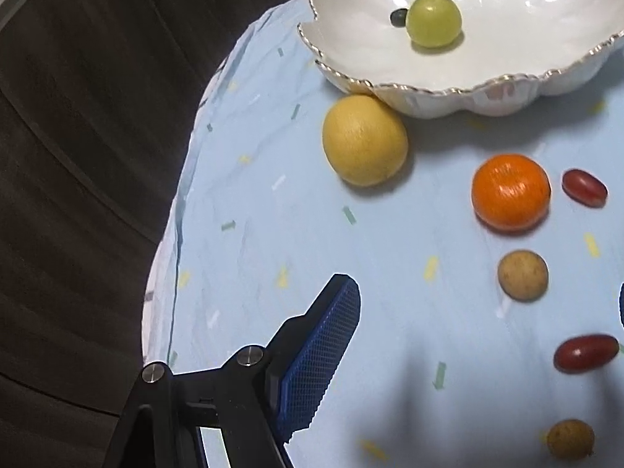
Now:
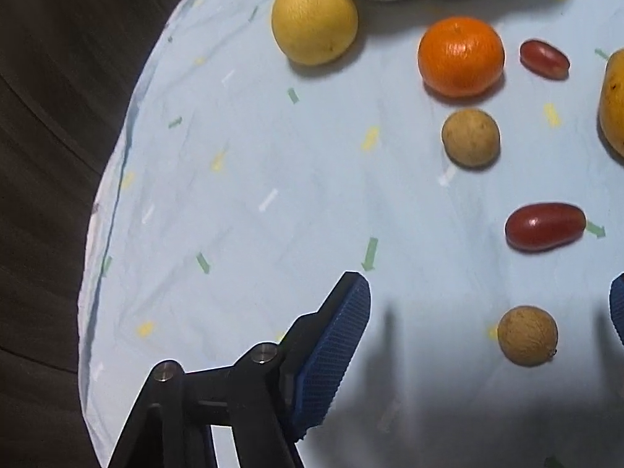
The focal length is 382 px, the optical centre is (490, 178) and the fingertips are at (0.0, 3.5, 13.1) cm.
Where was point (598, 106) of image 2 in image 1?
out of view
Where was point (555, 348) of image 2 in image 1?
[593, 447]
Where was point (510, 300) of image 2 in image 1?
[557, 414]
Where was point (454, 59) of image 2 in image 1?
[507, 203]
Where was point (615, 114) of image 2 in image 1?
out of view
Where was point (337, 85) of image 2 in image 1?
[392, 208]
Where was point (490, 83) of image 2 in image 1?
[537, 218]
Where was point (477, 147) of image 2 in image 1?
[530, 289]
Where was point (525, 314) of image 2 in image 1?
[570, 426]
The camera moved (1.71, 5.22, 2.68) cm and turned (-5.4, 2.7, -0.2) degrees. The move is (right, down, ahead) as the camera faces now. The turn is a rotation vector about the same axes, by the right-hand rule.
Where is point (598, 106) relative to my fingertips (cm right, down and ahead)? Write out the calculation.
Same point in image 1: out of view, so can't triangulate
Depth ~ 18.2 cm
Right of the camera ~ 5.4 cm
Down from the camera ~ -3.6 cm
Offset = (right, down, depth) - fingertips = (5.4, -3.6, 18.2) - (0.0, 3.5, 13.1) = (5.4, -7.1, 5.1) cm
Between the fingers? no
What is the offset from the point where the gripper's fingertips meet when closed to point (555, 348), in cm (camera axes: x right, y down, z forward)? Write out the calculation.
Same point in image 1: (593, 447)
Lens distortion: too large to triangulate
Depth ~ 13.1 cm
Right of the camera ~ 2.4 cm
Down from the camera ~ 6.4 cm
Offset = (right, down, depth) - fingertips = (2.4, 6.4, 13.1) - (0.0, 3.5, 13.1) = (2.4, 2.9, 0.0) cm
Between the fingers? no
